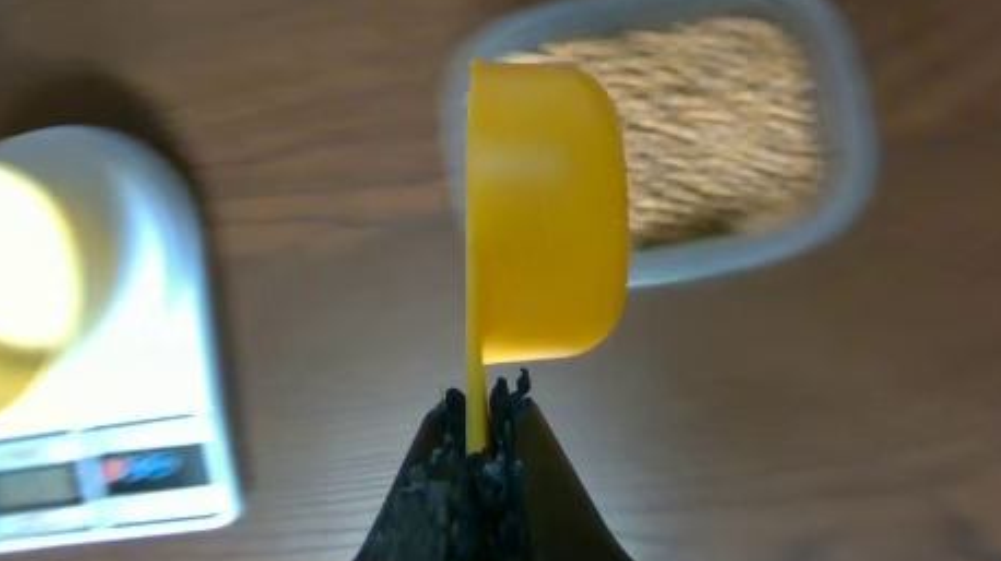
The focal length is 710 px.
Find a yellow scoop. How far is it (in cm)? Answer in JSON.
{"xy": [543, 164], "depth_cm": 12.2}
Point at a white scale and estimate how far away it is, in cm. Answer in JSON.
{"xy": [97, 463], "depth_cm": 37.4}
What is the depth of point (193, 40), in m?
0.396
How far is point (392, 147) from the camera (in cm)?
37.6
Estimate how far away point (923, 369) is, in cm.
33.0
